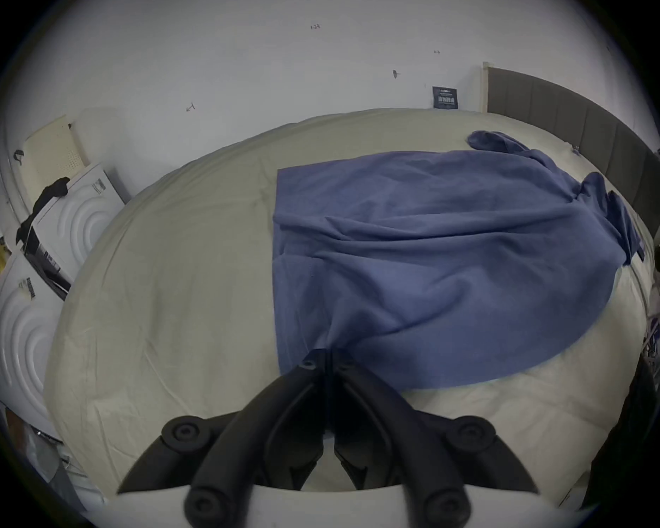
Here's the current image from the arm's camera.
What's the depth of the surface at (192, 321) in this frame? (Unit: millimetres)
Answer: 152 millimetres
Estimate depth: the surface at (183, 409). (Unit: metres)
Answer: 0.100 metres
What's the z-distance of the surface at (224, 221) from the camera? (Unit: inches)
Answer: 9.6 inches
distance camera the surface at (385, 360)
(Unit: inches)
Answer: 4.3 inches
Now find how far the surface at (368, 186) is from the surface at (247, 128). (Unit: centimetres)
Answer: 86.3 centimetres
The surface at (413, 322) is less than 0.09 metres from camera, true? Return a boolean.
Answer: false
